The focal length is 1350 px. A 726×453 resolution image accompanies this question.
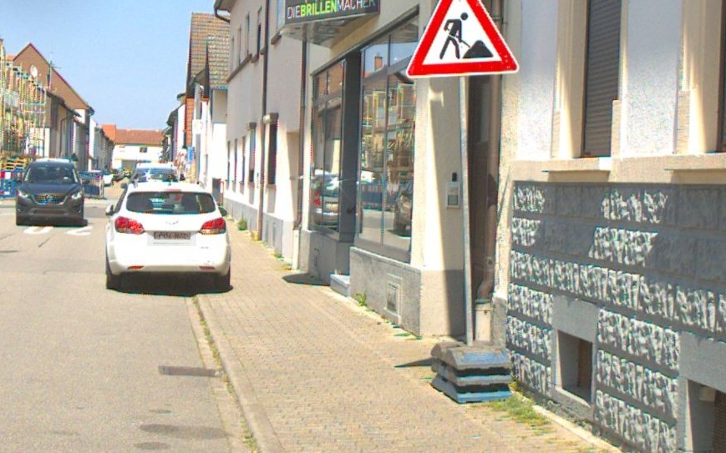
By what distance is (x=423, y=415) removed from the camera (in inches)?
357

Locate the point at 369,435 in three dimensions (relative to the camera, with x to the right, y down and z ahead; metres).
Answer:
(0.04, 1.24, 8.50)

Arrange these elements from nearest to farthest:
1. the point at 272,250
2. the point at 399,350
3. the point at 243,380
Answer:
the point at 243,380 < the point at 399,350 < the point at 272,250

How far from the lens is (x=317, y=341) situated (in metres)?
13.3

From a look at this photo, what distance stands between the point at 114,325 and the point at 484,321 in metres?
5.54

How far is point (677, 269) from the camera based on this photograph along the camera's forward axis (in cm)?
723

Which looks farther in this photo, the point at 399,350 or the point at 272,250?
the point at 272,250

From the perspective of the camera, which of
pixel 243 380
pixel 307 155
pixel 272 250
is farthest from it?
pixel 272 250

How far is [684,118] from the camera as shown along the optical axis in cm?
726

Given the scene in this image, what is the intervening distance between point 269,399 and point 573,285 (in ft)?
7.88

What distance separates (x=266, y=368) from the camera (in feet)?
37.2

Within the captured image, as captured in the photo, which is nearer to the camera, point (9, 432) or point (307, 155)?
point (9, 432)

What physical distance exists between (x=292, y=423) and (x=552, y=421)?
5.44ft

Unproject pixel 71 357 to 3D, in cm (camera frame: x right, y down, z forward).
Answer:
(-262, 112, 1201)

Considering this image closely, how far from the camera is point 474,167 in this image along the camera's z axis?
44.0 feet

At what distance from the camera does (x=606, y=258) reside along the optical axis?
827cm

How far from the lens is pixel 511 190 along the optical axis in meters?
10.5

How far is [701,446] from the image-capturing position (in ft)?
22.6

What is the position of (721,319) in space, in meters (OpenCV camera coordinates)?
(1.72, 0.43, 6.67)

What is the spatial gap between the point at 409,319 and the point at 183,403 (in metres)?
4.95

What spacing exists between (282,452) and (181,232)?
10954mm

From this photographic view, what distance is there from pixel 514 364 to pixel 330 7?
28.0ft

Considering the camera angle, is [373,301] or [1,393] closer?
[1,393]
